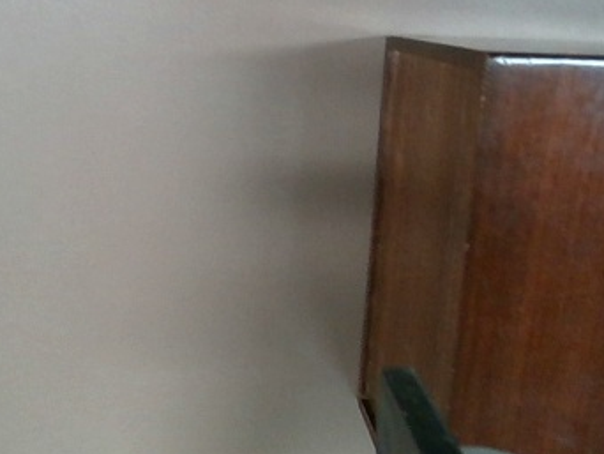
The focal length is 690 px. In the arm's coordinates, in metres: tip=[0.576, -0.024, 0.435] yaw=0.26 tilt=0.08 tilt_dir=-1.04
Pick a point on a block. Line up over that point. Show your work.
Block: at (573, 283)
Spot straight below the gripper: (197, 135)
Gap right in the image ≈ 0.227 m
Gap up in the image ≈ -0.064 m
Image right, in the arm's axes = (cos(yaw), sin(yaw)) = (cos(0.26), sin(0.26)) = (0.966, 0.257)
Image up, in the arm's axes = (-sin(yaw), cos(yaw)) = (-0.257, 0.966)
Move = gap right · image right + gap up · image up = 0.227 · (0.966, 0.257) + (-0.064) · (-0.257, 0.966) = (0.236, -0.003) m
New position = tip + move = (0.576, -0.024) + (0.236, -0.003) = (0.812, -0.027) m
Length of the move = √(0.236² + (-0.003)²) = 0.236 m
Lined up to begin with (within 0.02 m)? 0.236 ≥ 0.02, so no
